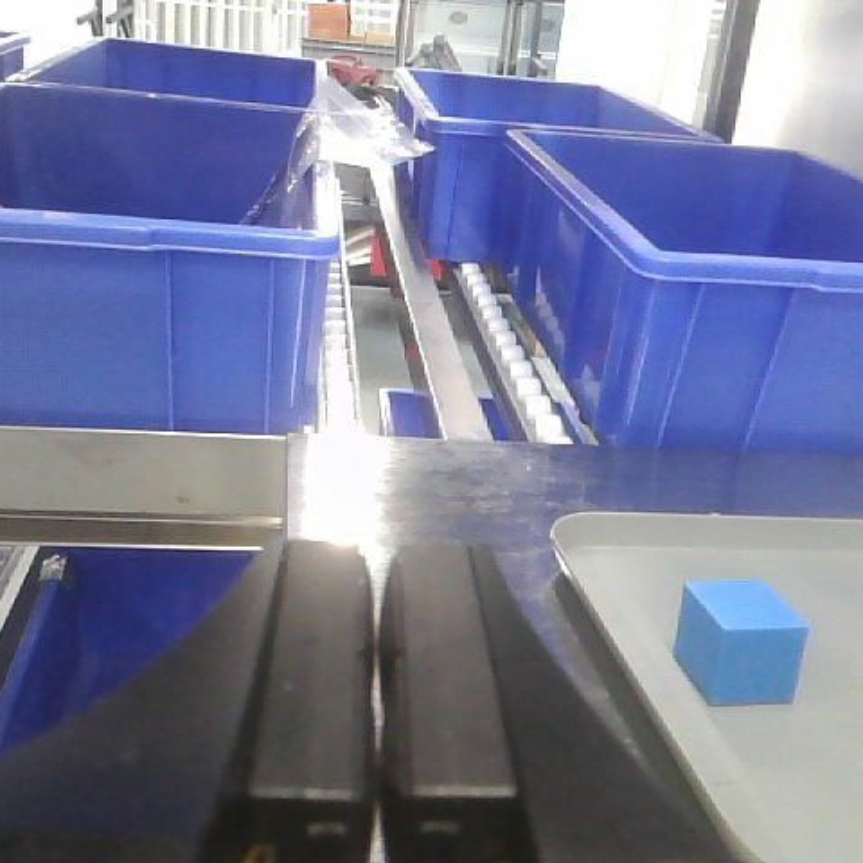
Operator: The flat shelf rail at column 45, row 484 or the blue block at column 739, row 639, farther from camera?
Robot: flat shelf rail
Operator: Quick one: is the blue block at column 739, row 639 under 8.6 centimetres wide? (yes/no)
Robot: yes
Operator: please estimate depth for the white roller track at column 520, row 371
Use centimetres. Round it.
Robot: 80
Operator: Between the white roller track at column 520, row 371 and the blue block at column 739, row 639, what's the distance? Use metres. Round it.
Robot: 0.46
